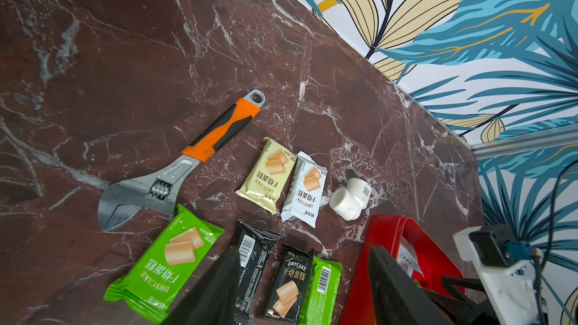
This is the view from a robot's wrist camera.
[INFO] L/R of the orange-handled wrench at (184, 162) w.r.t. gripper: Left
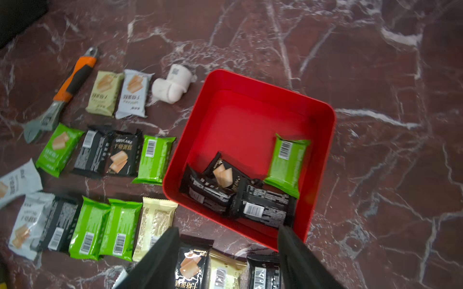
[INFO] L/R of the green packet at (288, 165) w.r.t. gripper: Right
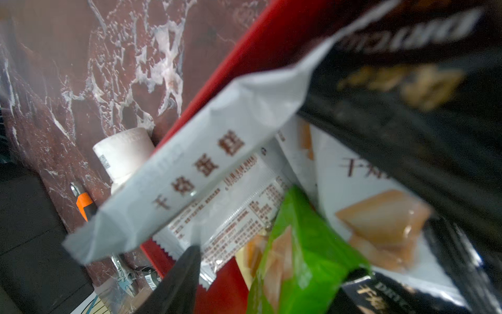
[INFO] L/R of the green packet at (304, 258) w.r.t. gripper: Right
